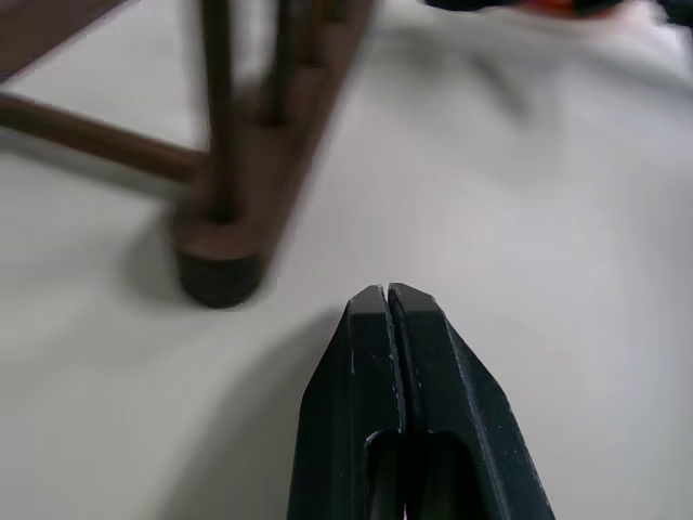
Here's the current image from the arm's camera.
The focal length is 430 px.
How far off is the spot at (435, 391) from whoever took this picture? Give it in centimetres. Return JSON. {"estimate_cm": 6.3}
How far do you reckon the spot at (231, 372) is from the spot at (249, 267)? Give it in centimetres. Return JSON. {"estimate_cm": 2.5}
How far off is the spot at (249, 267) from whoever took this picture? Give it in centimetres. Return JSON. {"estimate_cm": 10.2}
